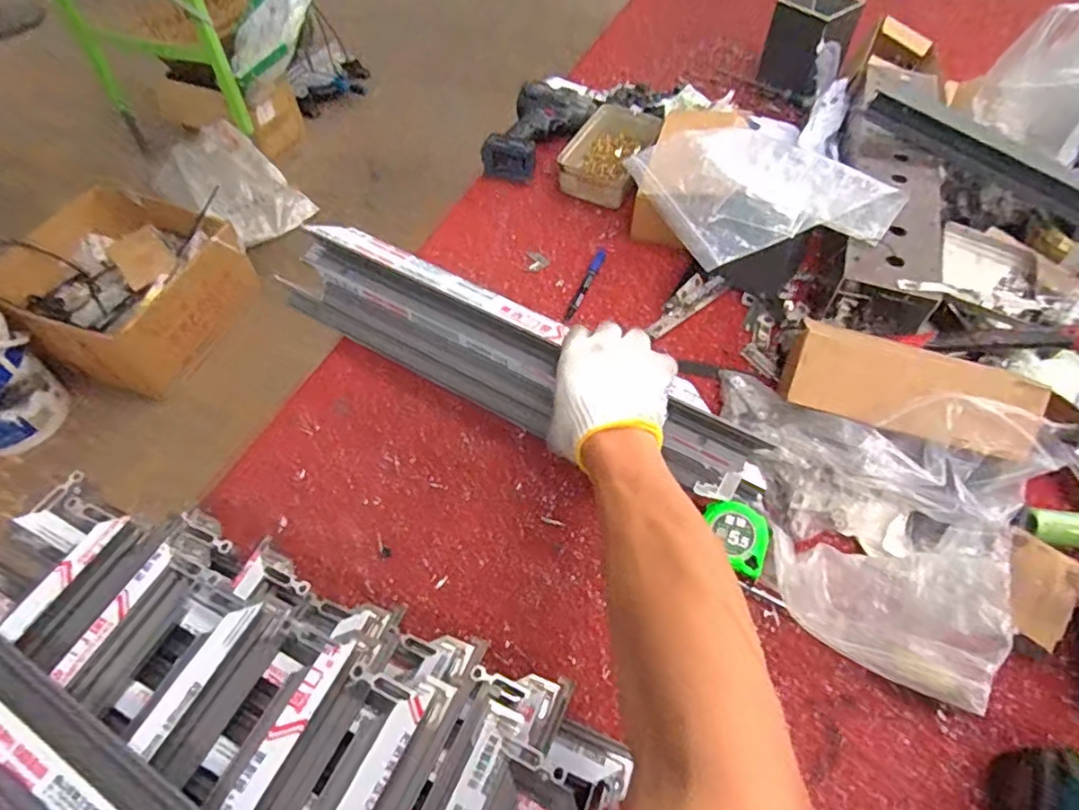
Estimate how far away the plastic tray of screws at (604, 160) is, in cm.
84.6
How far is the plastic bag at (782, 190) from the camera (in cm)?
71.0
